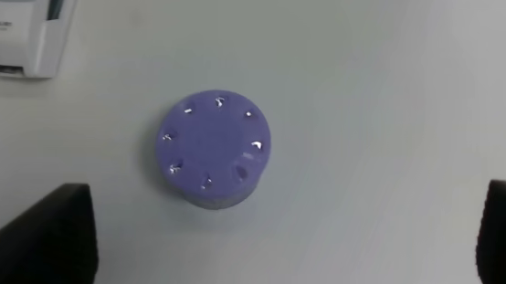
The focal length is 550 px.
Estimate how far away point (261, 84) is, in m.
0.450
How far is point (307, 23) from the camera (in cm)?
48.0
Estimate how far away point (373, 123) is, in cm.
43.9
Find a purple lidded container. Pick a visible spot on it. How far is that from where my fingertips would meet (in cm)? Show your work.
Where the fingertips would meet: pixel (290, 223), depth ≈ 12.0 cm
Purple lidded container: pixel (213, 149), depth ≈ 36.0 cm
Forward = object depth - fingertip depth = 36.0 - 12.0 = 24.0 cm
Right of the fingertips ≈ -4.5 cm
Down from the fingertips ≈ 1.2 cm
Total distance = √(forward² + right² + down²) = √(24.0² + (-4.5)² + 1.2²) = 24.4 cm
